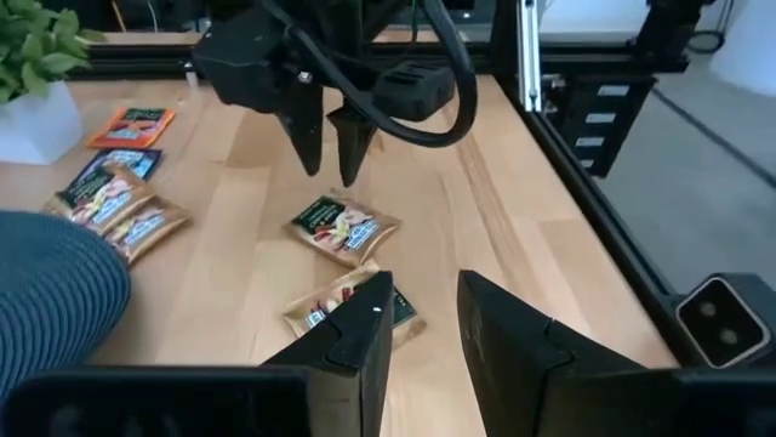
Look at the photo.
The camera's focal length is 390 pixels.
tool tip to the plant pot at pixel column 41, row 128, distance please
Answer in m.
0.424 m.
